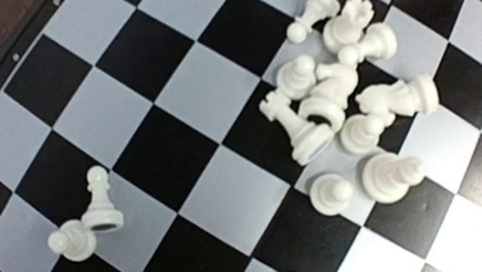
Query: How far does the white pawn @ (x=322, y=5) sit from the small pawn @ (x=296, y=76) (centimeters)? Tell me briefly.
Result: Around 3.2cm, point to point.
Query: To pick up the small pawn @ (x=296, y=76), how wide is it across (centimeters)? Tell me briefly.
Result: Something like 1.5cm.
